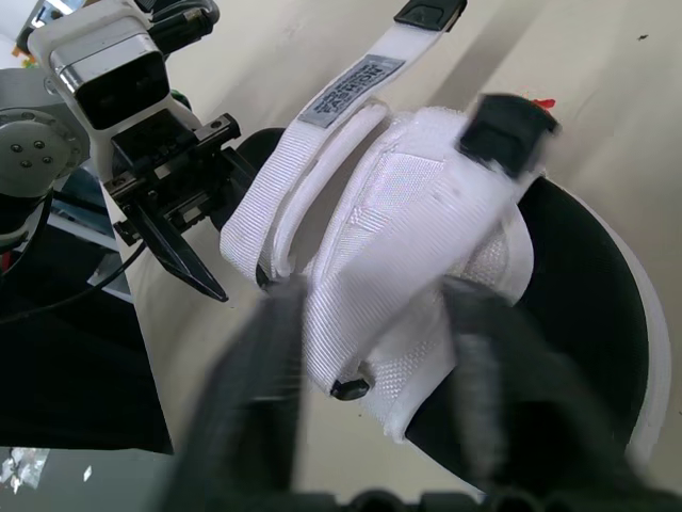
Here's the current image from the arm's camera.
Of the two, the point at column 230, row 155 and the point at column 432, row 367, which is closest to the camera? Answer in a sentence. The point at column 432, row 367 is nearer.
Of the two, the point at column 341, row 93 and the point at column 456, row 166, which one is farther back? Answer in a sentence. The point at column 341, row 93, it's more distant.
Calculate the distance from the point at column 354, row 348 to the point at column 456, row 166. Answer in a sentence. My estimate is 58 mm.
